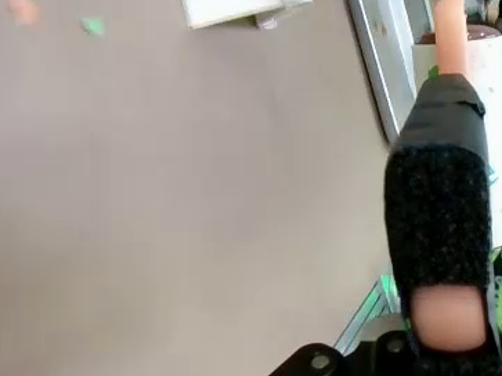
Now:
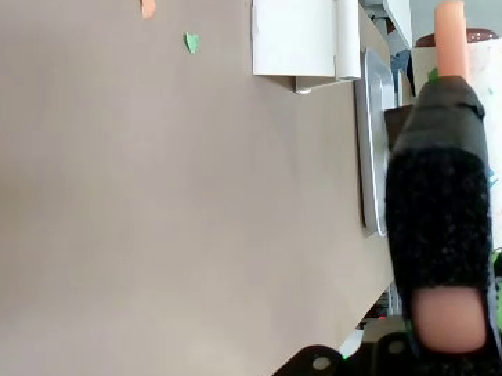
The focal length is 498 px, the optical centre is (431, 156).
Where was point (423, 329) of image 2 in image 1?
on the gripper
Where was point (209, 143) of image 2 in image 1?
[143, 123]
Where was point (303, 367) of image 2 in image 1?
on the gripper
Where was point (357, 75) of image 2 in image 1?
out of view
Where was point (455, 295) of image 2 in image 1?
moved
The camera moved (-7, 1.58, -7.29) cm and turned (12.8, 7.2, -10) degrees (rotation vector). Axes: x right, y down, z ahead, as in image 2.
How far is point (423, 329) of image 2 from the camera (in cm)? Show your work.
In image 1: it moves with the camera, so can't triangulate
Depth by eye ~ 9.4 cm
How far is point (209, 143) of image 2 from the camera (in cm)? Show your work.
In image 1: (143, 123)
Lens distortion: too large to triangulate
Depth by eye ~ 36.6 cm
